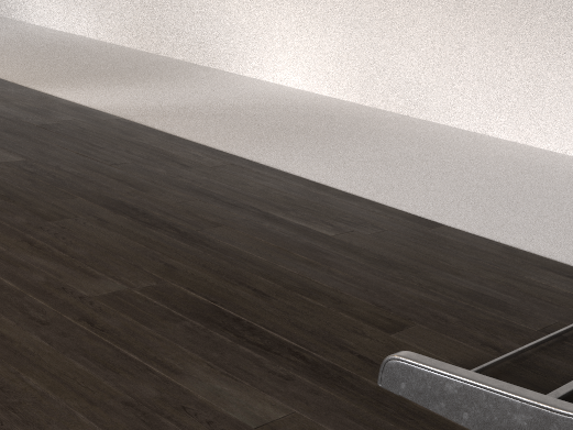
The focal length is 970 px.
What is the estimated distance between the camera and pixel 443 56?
485cm

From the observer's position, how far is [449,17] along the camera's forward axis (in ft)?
15.7

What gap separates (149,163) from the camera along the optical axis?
3485 mm

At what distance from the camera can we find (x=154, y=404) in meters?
1.79

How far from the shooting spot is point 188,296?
2.31 meters

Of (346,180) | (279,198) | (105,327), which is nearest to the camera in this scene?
(105,327)

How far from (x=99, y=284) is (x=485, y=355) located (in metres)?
0.89

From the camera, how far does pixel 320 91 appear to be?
5433 millimetres

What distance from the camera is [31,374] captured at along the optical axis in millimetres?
1848

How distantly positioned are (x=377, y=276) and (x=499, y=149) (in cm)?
205

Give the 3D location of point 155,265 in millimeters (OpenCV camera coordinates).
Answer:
(-331, 126, 2479)

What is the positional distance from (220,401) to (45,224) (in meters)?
1.06

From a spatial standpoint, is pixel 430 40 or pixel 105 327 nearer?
pixel 105 327

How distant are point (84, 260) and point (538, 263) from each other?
4.23ft

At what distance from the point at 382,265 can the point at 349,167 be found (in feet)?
3.74

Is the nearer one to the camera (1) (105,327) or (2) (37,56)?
(1) (105,327)

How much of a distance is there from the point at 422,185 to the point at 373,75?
166 cm

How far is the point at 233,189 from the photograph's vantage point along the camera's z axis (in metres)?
3.26

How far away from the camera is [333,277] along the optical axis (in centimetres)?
254

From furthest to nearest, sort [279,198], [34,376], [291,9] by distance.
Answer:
1. [291,9]
2. [279,198]
3. [34,376]

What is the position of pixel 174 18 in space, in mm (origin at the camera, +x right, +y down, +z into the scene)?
(-725, -1270, 6189)

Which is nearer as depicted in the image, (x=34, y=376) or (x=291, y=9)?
(x=34, y=376)

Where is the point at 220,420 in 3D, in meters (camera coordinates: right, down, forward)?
(-0.12, 0.36, 1.76)
